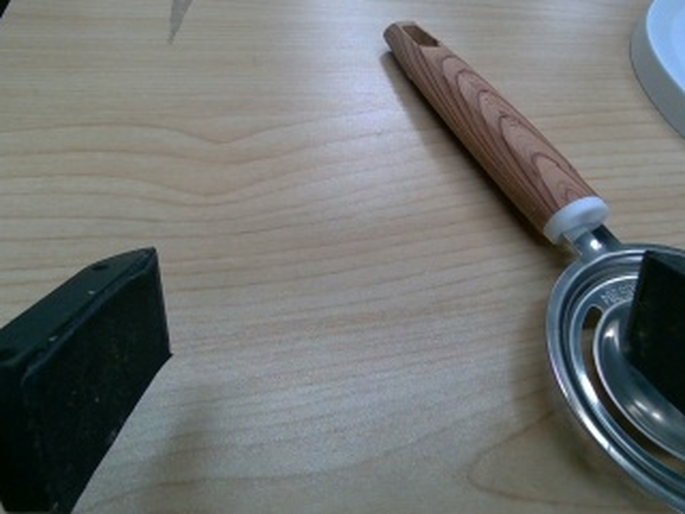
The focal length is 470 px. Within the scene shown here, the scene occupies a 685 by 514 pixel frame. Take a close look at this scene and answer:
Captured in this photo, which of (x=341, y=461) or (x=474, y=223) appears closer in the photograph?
(x=341, y=461)

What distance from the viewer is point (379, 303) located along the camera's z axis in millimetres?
128

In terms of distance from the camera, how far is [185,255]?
0.133m

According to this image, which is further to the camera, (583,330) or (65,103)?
(65,103)

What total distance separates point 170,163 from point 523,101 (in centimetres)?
13.9

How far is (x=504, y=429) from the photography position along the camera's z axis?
11.0 centimetres

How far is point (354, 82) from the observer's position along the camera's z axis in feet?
0.617

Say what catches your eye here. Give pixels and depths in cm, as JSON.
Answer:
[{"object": "metal scoop", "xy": [632, 386], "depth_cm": 10.9}]

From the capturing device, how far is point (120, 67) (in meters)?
0.184

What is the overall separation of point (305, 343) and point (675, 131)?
6.85 inches

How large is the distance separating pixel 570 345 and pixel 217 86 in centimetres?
15.2

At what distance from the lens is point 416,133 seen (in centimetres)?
17.1

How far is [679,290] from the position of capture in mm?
80

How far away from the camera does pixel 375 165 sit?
160 mm

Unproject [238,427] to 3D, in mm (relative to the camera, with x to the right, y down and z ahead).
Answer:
(-24, 39, 106)

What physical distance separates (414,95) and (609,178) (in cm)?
7.9

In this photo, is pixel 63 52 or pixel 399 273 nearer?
pixel 399 273

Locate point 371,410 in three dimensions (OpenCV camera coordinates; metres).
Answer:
(0.007, 0.036, 0.111)
